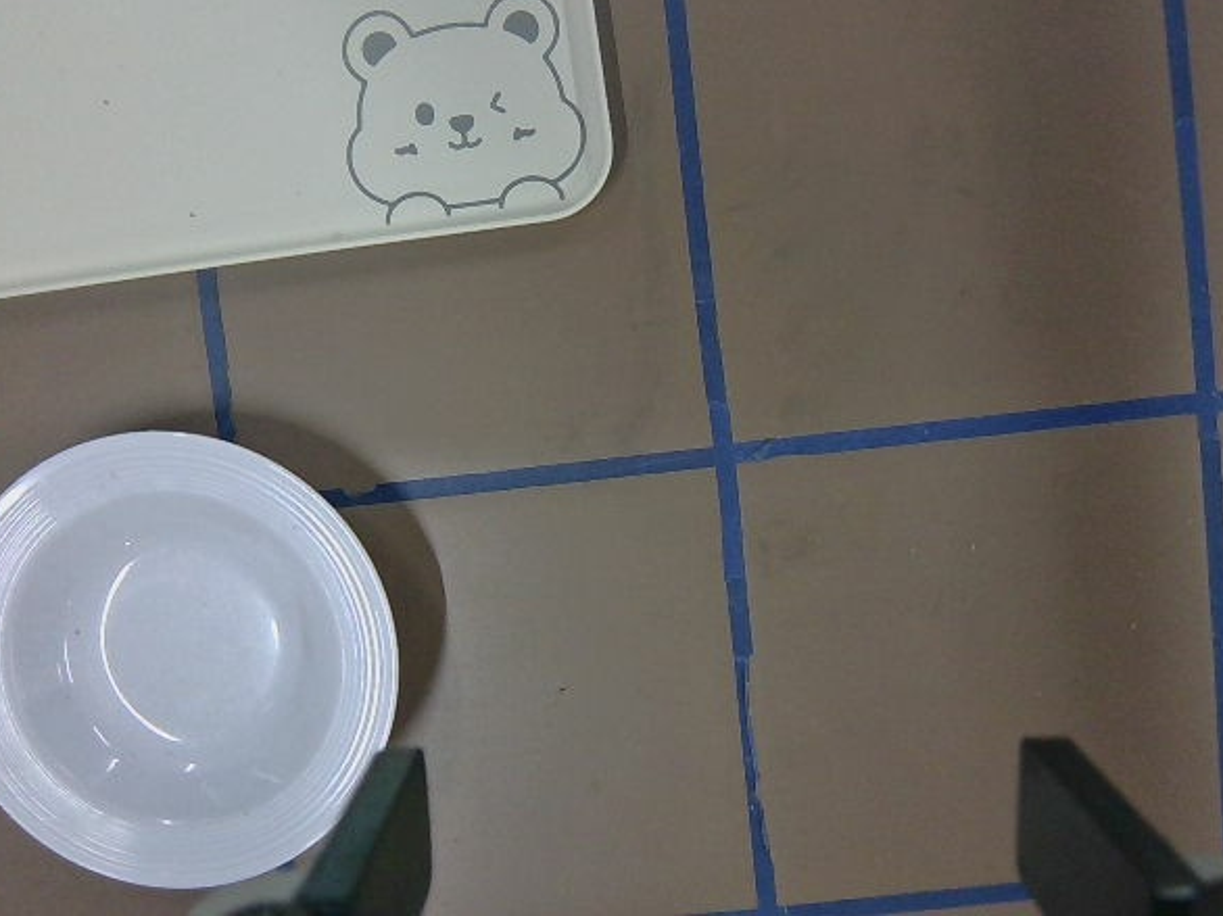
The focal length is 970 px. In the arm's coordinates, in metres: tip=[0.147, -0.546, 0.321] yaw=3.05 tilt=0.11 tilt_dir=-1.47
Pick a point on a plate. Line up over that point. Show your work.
Plate: pixel (184, 629)
Spot straight below the gripper: (685, 527)
Error right in the picture ≈ -0.254 m
Error up in the picture ≈ -0.047 m
Picture right, in the arm's axes = (cos(yaw), sin(yaw)) = (cos(3.05), sin(3.05)) = (-0.996, 0.091)
Picture up, in the arm's axes = (-sin(yaw), cos(yaw)) = (-0.091, -0.996)
Move = error right * picture right + error up * picture up = -0.254 * (-0.996, 0.091) + (-0.047) * (-0.091, -0.996) = (0.257, 0.024) m
Target = tip + move = (0.147, -0.546) + (0.257, 0.024) = (0.404, -0.522) m
Distance to move = sqrt(0.257^2 + 0.024^2) = 0.258 m
Lined up already (within 0.02 m)? 0.258 >= 0.02, so no
